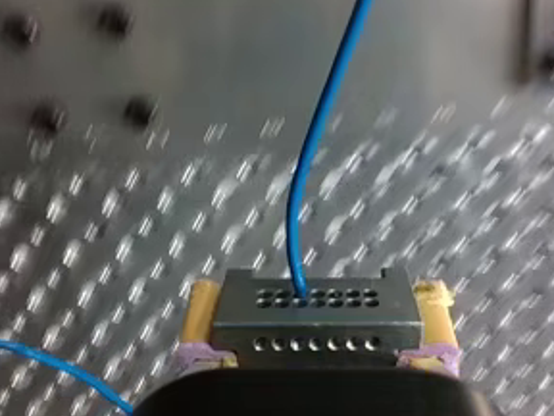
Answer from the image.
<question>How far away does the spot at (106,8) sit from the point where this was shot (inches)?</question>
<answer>7.2 in</answer>
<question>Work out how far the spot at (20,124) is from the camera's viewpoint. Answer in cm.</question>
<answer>20.1 cm</answer>
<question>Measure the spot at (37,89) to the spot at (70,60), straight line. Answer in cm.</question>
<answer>1.5 cm</answer>
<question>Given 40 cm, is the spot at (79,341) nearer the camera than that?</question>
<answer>yes</answer>
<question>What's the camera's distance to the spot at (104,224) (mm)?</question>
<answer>218 mm</answer>
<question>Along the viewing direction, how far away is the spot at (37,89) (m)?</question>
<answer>0.195 m</answer>
